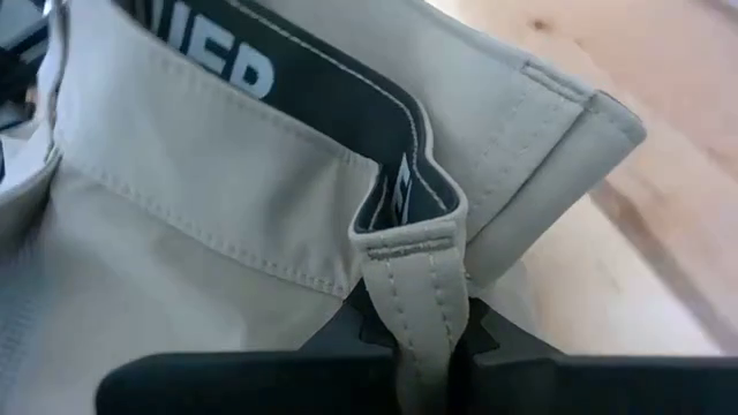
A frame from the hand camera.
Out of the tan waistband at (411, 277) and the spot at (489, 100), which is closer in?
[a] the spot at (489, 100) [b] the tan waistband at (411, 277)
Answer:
[b] the tan waistband at (411, 277)
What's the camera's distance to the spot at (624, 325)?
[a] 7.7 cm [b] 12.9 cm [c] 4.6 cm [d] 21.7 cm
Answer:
[b] 12.9 cm
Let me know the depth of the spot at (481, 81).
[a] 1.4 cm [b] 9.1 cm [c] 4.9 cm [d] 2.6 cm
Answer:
[b] 9.1 cm
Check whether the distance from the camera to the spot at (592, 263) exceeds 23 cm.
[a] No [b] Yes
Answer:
[a] No
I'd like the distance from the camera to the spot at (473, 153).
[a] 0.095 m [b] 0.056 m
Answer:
[a] 0.095 m
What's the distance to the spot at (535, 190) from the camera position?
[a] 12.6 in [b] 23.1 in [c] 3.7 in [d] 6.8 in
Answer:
[c] 3.7 in
